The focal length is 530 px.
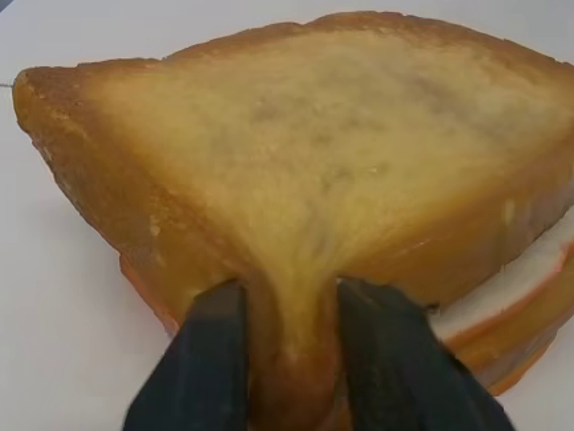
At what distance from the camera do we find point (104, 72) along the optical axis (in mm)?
152

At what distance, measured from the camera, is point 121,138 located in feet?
0.414

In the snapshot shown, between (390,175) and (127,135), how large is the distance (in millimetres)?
63

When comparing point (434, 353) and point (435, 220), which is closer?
point (434, 353)

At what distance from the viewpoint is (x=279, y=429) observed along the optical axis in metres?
0.089

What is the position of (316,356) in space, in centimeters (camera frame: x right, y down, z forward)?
(0.5, 2.4, 8.8)

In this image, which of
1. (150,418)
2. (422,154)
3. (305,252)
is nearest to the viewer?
(150,418)

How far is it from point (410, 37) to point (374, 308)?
127mm

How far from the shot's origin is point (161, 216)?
11.0cm

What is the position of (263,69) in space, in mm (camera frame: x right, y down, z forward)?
(-7, -43, 159)

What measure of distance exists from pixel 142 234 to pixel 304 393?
0.052 meters

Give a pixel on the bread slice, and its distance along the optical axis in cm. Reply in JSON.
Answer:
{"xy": [355, 155], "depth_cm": 12.6}

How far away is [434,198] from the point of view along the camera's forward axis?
0.117 metres

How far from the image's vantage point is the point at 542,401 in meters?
0.160

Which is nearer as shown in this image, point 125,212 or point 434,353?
point 434,353

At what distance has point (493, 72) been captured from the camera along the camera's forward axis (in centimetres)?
16.6

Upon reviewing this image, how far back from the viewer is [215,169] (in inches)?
4.64

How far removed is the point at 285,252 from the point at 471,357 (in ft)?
0.181
